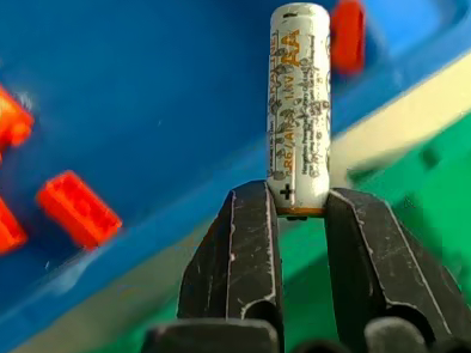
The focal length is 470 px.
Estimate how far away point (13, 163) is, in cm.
18.7
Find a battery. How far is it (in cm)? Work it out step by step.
Pixel: (300, 109)
Opposite edges: (298, 2), (298, 218)
Size in the image = 218 - 2 = 216 px
Physical size ≈ 5.2 cm
Depth = focal length × physical size / size in the image = 470 × 5.2 / 216 = 11.3 cm
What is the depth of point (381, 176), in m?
0.144
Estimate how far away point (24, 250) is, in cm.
18.3
